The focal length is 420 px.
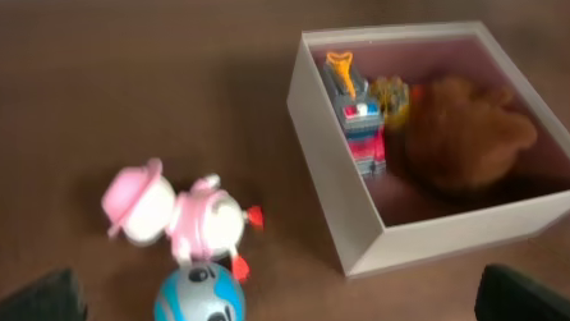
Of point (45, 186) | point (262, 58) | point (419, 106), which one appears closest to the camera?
point (45, 186)

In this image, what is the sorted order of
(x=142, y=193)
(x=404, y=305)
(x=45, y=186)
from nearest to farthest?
1. (x=142, y=193)
2. (x=404, y=305)
3. (x=45, y=186)

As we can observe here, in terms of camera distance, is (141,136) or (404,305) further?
(141,136)

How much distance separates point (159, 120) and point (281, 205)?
0.489ft

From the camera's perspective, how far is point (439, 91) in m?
0.378

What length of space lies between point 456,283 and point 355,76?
19.5 centimetres

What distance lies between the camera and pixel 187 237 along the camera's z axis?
0.304 metres

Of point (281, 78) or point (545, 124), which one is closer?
point (545, 124)

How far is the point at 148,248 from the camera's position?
330 millimetres

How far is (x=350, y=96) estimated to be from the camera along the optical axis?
1.167ft

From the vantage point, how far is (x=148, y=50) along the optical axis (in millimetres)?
461

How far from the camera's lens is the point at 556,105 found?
0.486 meters

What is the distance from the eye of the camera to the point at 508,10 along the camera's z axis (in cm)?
59.9

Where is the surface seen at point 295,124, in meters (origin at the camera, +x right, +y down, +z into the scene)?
(0.011, -0.036, 0.417)

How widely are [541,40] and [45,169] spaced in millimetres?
627

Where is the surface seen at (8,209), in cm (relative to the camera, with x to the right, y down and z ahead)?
(-22.4, 3.9, 33.5)

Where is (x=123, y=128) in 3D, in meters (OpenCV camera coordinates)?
(-0.155, -0.031, 0.395)

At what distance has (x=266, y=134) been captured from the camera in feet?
1.350

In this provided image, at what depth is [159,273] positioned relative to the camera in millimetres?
321

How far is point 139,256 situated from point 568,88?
0.524 meters

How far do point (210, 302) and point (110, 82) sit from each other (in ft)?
0.906

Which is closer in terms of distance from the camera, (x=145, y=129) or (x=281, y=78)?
(x=145, y=129)

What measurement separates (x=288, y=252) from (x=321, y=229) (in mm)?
36
